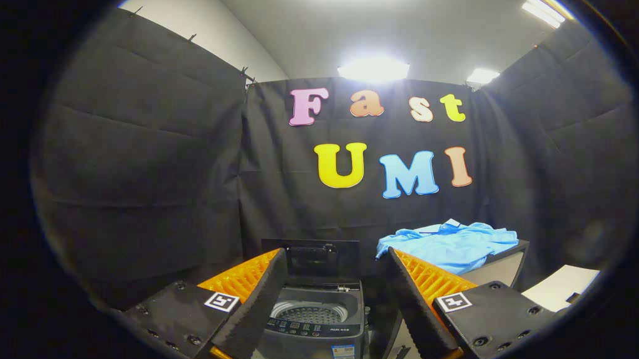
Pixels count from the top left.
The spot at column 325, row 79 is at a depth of 1.359 m.
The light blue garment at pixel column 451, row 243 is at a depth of 0.437 m.
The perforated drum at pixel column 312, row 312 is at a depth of 0.633 m.
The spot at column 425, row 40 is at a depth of 1.788 m.
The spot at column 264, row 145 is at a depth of 1.210 m.
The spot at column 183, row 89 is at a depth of 0.797 m.
